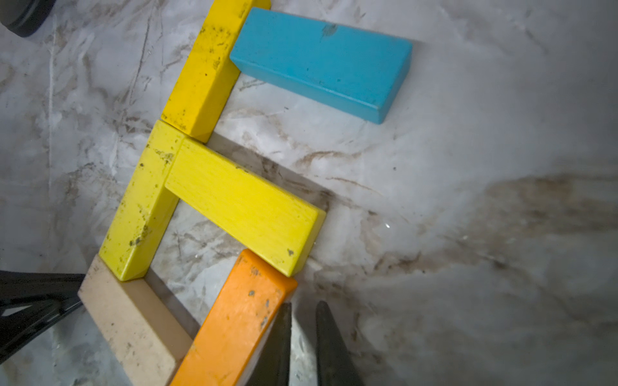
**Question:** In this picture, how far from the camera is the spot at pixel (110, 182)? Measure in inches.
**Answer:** 6.6

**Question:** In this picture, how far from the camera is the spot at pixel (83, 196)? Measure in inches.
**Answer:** 7.0

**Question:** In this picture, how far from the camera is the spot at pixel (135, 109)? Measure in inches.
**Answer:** 6.6

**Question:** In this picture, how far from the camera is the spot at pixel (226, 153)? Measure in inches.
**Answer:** 5.1

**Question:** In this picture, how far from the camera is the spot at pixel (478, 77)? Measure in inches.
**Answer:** 3.5

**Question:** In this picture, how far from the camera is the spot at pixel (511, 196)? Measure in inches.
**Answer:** 3.1

